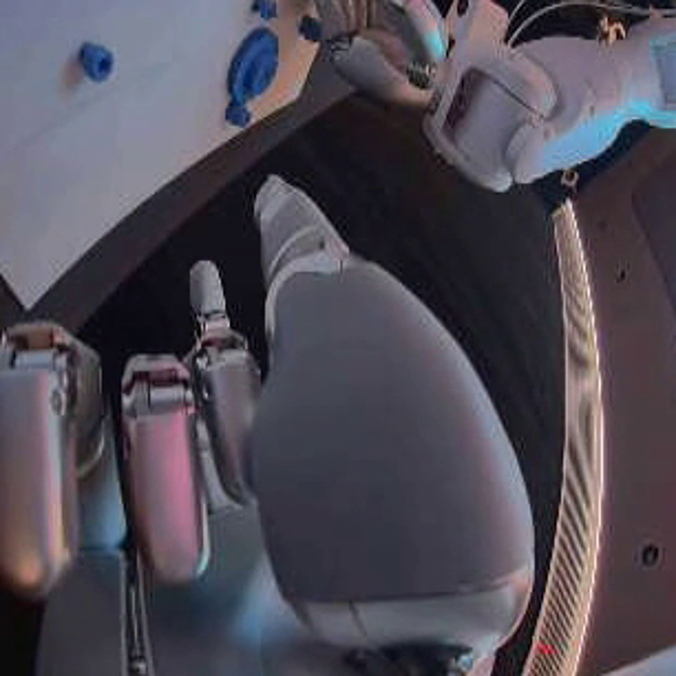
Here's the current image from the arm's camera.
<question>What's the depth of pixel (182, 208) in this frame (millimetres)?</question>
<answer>300 millimetres</answer>
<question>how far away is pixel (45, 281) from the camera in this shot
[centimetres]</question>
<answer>14.3 centimetres</answer>
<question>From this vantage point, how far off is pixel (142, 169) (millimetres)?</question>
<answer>183 millimetres</answer>
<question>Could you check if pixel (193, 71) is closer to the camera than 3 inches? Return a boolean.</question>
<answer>False</answer>
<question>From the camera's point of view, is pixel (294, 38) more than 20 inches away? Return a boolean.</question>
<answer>False</answer>
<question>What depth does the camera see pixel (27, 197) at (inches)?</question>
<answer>3.7 inches</answer>
